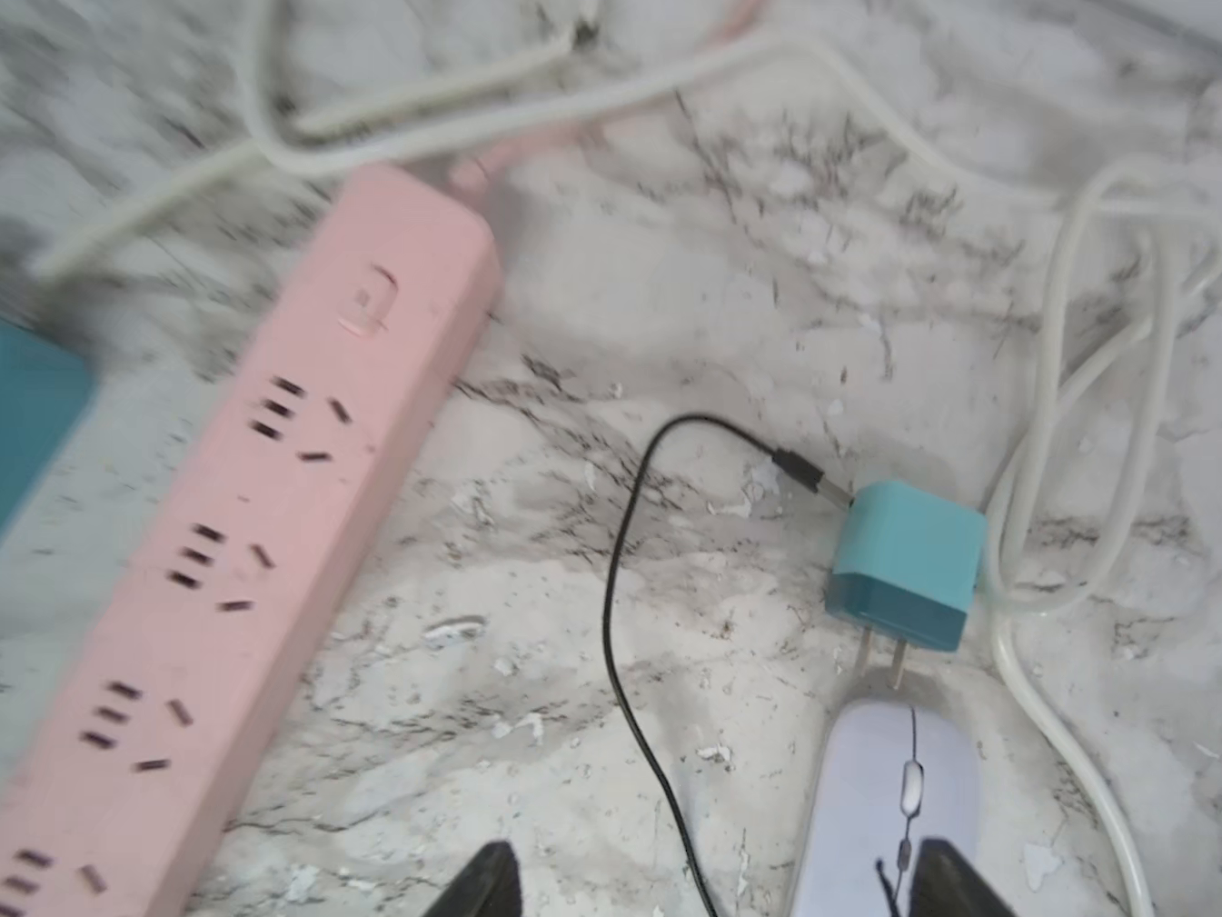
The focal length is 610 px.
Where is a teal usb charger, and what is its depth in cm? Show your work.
Pixel: (903, 580)
Opposite edges: (885, 634), (931, 493)
Span in the image = √((931 − 885)² + (634 − 493)²) = 148 px
Actual span ≈ 4.4 cm
Distance = focal length × actual span / span in the image = 610 × 4.4 / 148 = 18.1 cm
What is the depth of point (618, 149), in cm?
20.9
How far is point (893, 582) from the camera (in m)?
0.190
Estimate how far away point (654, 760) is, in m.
0.199
